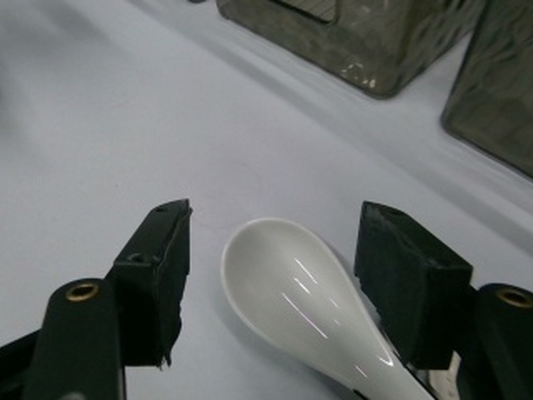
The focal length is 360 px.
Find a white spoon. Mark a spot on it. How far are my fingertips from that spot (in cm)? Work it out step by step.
Where the fingertips would meet: pixel (266, 221), depth ≈ 11.2 cm
White spoon: pixel (290, 290), depth ≈ 14.0 cm
Ahead = object depth − fingertip depth = 14.0 − 11.2 = 2.8 cm
Right of the fingertips ≈ 1.2 cm
Down from the fingertips ≈ 2.9 cm
Total distance = √(ahead² + right² + down²) = √(2.8² + 1.2² + 2.9²) = 4.2 cm
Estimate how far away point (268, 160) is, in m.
0.186
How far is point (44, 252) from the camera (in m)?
0.183
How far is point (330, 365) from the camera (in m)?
0.125
